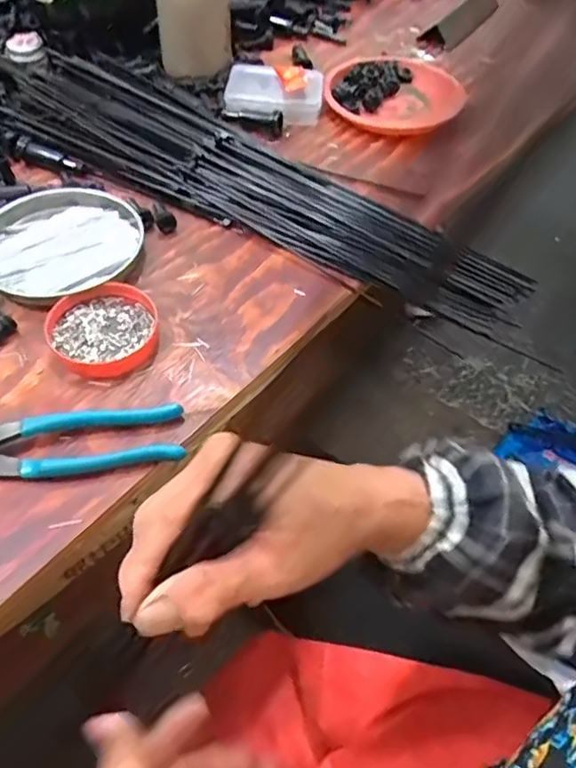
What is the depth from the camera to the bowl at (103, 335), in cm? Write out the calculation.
Edges: (44, 330), (159, 330)
Physical span across the line of sight ≈ 8.6 cm
Span in pixels = 159 - 44 = 115 px
Focal length ≈ 590 px
Distance = focal length × physical span / span in pixels = 590 × 8.6 / 115 = 44.1 cm
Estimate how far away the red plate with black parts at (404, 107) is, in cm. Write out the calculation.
Edges: (324, 90), (467, 99)
Physical span across the line of sight ≈ 16.3 cm
Span in pixels = √((467 - 324)² + (99 - 90)²) = 143 px
Distance = focal length × physical span / span in pixels = 590 × 16.3 / 143 = 67.3 cm
